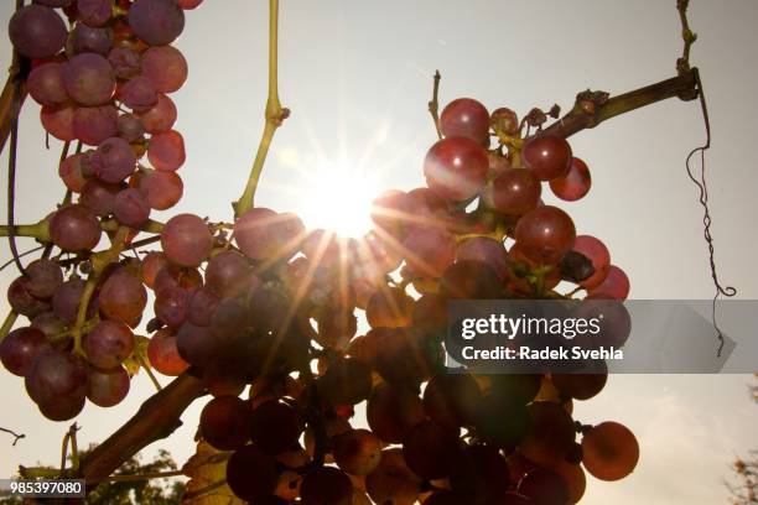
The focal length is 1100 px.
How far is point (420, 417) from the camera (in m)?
0.293
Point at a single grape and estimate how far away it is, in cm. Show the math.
Position in the image: (456, 168)
Opposite edges: (429, 186), (486, 150)
Size in pixels = sqrt((486 - 429)^2 + (186 - 150)^2) = 67 px
Actual size: about 1.9 cm
Depth = focal length * actual size / size in pixels = 1100 * 1.9 / 67 = 31.2 cm
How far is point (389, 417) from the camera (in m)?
0.293
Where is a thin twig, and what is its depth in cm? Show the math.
Position in the image: (436, 104)
Opposite edges: (435, 71), (437, 138)
Size in pixels = sqrt((437 - 435)^2 + (138 - 71)^2) = 67 px
Actual size: about 2.1 cm
Depth = focal length * actual size / size in pixels = 1100 * 2.1 / 67 = 34.5 cm
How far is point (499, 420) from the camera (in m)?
0.284
